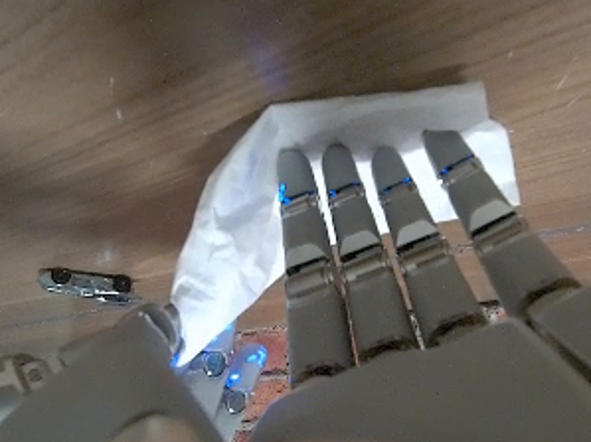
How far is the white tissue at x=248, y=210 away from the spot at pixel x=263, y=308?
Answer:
383 millimeters
